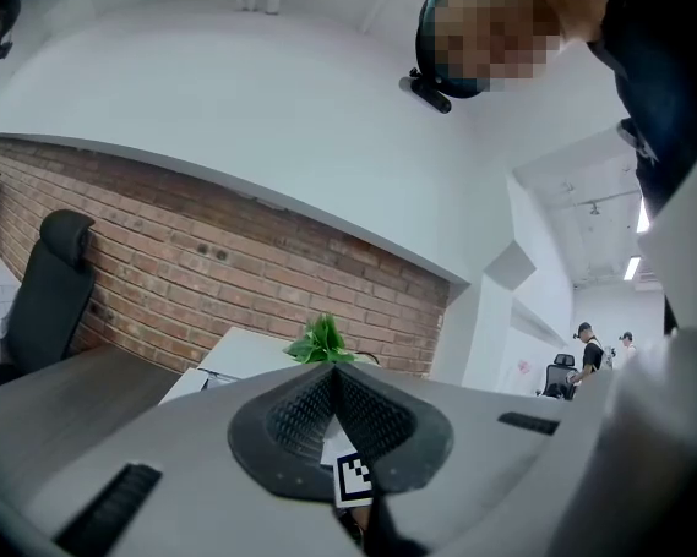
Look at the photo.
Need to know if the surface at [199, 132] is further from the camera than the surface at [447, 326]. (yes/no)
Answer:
no
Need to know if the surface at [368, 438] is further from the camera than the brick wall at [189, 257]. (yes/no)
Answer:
no
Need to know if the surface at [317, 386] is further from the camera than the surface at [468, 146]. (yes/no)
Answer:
no
